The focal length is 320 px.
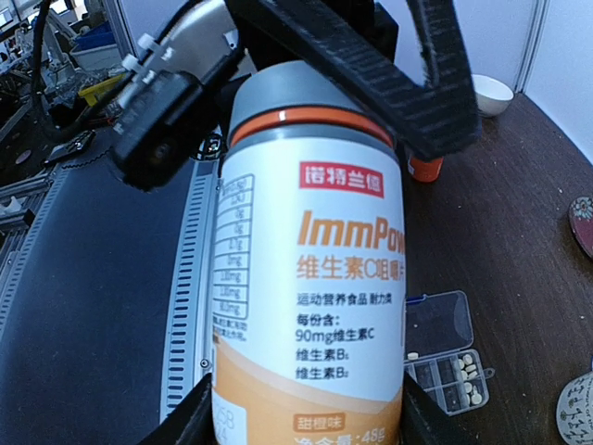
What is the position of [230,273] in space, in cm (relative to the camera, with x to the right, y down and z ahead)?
(-1.5, 1.1, 6.7)

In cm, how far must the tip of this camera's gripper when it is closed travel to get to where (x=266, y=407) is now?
4.0

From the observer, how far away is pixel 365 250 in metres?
0.06

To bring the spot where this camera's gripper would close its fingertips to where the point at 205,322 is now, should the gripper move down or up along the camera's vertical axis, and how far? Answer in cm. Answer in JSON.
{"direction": "down", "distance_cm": 6.6}

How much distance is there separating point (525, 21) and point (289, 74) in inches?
36.34

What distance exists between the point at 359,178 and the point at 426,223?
38.9cm

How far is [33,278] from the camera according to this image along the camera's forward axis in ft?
1.30

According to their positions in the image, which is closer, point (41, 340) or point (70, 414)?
point (70, 414)

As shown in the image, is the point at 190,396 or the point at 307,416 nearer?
the point at 307,416

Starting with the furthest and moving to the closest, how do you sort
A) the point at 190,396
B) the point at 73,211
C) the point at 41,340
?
the point at 73,211 > the point at 41,340 > the point at 190,396

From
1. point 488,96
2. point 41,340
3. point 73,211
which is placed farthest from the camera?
point 488,96

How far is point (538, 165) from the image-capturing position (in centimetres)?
48.2

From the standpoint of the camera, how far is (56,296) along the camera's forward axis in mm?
374

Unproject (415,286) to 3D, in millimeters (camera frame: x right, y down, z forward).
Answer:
(139, 80, 360)

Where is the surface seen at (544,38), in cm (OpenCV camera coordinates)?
(64.1, -47.8, 55.5)

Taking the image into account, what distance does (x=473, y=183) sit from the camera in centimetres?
46.3

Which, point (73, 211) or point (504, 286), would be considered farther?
point (73, 211)

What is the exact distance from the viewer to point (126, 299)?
370mm

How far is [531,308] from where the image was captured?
1.042 ft

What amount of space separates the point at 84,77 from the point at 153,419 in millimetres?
964

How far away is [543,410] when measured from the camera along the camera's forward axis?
235mm

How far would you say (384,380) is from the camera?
0.203 ft

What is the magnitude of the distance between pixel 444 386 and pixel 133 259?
433 millimetres

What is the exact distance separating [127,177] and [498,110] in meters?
0.69

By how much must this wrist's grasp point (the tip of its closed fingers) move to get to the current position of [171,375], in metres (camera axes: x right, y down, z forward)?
(-0.147, 0.121, 0.213)

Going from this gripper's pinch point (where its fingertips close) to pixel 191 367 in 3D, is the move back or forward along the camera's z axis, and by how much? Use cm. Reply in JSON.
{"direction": "forward", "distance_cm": 22.0}
